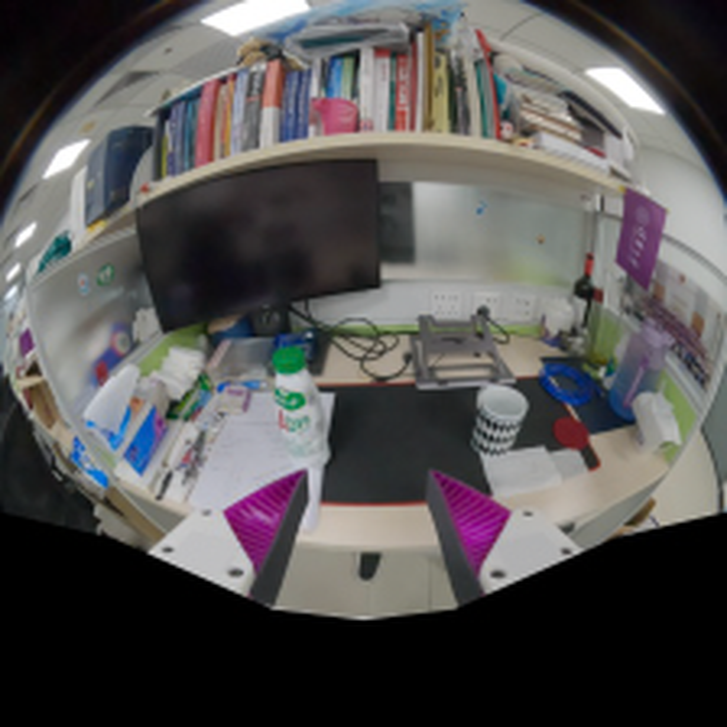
camera fixed. does the big dark monitor at x=245, y=241 move left or right to get centred horizontally?
Answer:
right
On screen, must the big dark monitor at x=245, y=241 move down or up to reach the small bottle at x=300, y=417?
Answer:
down
Hey, can you tell me whether the small bottle at x=300, y=417 is closer to the camera or farther from it than the big dark monitor at x=245, y=241?
Answer:
closer
width of the small bottle at x=300, y=417 more than 0.85 in? True or false?
Answer:
true
